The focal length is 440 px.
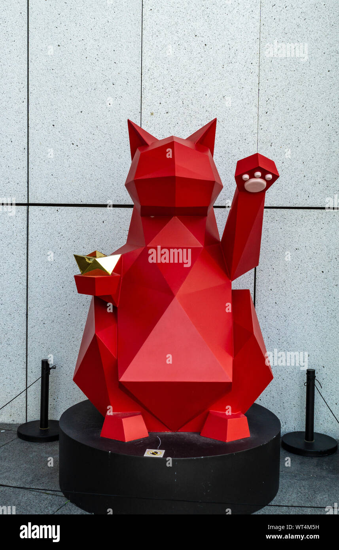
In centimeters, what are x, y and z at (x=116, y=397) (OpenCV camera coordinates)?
(-29, 67, 242)

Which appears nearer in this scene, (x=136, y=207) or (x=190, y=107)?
(x=136, y=207)

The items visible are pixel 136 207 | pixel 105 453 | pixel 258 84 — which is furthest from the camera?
pixel 258 84

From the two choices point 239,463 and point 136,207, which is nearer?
point 239,463

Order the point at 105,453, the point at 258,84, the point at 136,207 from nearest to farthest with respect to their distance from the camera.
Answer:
the point at 105,453 → the point at 136,207 → the point at 258,84

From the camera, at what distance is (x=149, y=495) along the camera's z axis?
2139 millimetres

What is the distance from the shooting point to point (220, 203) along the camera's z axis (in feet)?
11.7

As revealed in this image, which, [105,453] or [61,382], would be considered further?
[61,382]

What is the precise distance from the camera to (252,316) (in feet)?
8.33

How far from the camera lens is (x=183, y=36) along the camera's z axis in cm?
355

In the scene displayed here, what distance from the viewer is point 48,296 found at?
372cm

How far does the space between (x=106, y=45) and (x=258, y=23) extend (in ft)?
4.05

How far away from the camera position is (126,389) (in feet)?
7.73

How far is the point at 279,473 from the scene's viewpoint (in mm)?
2674

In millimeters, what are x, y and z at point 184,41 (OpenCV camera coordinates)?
(124, -1880, 3553)

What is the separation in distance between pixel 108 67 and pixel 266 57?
1.27 m

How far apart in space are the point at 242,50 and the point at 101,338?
259cm

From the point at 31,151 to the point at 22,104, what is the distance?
40 centimetres

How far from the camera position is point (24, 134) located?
3.72 metres

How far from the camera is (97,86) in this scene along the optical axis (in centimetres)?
363

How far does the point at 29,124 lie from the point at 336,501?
11.6 ft

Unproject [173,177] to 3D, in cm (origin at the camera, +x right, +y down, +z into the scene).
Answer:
(2, -52, 238)

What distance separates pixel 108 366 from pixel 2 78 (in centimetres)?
274
